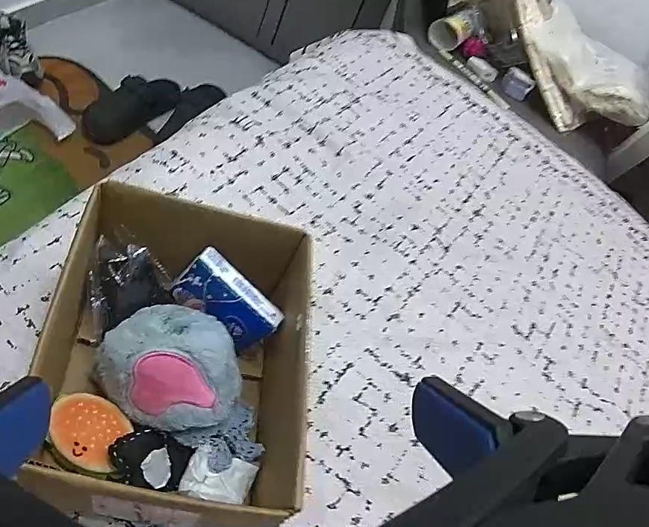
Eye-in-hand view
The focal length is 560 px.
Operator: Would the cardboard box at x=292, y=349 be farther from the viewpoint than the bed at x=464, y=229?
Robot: no
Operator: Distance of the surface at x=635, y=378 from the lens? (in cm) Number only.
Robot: 53.8
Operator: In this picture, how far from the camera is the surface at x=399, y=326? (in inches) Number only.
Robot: 19.0
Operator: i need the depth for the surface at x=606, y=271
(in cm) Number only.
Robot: 64.6
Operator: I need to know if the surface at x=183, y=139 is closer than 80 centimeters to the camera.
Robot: yes
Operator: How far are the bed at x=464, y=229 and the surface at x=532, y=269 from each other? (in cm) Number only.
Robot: 9.2
